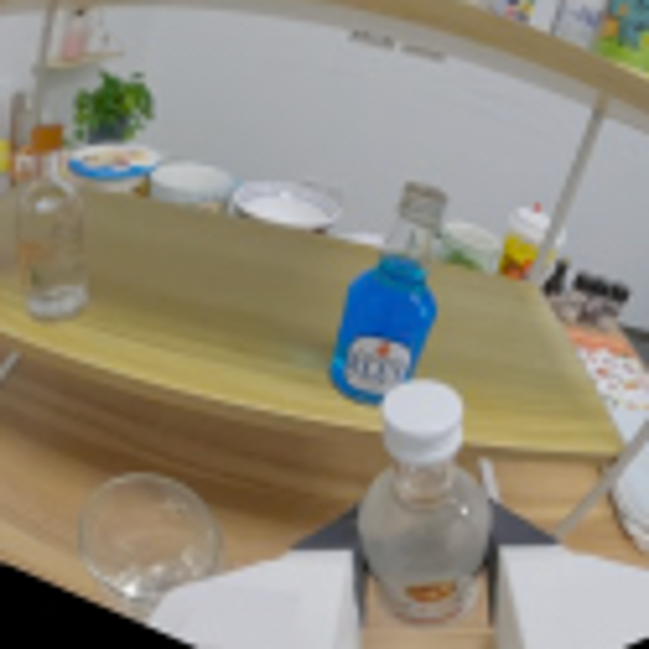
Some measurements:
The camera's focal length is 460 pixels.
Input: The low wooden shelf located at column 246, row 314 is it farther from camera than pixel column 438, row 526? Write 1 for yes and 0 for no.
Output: 1
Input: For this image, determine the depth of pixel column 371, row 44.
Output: 162.6 cm
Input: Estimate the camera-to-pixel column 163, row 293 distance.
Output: 25.2 cm
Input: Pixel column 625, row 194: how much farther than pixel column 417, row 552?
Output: 174.5 cm
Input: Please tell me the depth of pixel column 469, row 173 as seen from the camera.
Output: 189.7 cm
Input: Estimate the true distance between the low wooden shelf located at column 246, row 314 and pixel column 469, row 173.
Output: 190.7 cm
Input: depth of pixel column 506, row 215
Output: 199.1 cm
